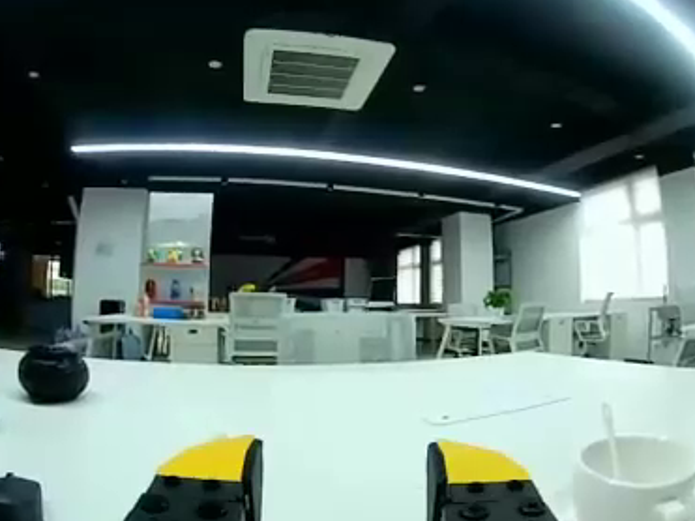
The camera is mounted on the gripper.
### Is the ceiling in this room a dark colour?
Yes, the ceiling is dark.

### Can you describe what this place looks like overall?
It looks like an open office with white desks and chairs under a dark ceiling with long strip lights. A white table fills the foreground, with a round black object on the left and a white mug on the right. Bright windows are set in the wall on the right side.

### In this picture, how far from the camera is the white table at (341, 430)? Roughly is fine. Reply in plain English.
Looks like 54 cm.

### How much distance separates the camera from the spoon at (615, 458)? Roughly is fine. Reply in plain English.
23 cm, roughly.

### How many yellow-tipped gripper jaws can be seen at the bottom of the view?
There are two yellow-tipped gripper jaws.

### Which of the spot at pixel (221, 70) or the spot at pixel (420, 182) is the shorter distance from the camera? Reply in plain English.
That's the spot at pixel (221, 70).

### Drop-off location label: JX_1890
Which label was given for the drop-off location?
JX_1890

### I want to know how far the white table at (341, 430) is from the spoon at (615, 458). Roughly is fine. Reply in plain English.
39 cm

